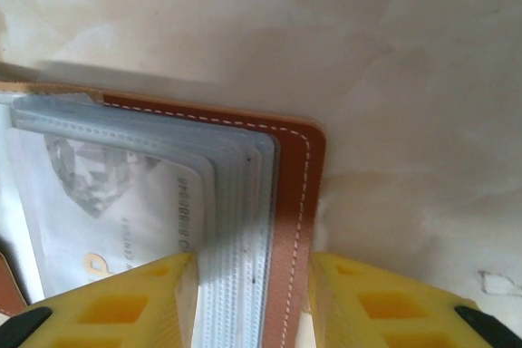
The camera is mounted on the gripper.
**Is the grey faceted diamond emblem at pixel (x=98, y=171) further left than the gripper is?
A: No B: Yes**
B

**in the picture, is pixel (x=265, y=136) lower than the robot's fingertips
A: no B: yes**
A

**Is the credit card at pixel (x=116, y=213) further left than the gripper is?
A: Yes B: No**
A

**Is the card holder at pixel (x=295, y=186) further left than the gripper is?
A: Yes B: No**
B

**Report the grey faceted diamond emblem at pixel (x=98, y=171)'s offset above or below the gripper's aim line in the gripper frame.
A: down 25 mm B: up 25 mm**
B

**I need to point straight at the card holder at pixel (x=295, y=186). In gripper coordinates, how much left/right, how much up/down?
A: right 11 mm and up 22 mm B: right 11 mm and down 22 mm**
A

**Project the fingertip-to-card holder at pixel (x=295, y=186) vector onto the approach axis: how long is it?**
6 mm

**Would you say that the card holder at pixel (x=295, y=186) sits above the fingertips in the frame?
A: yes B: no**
A

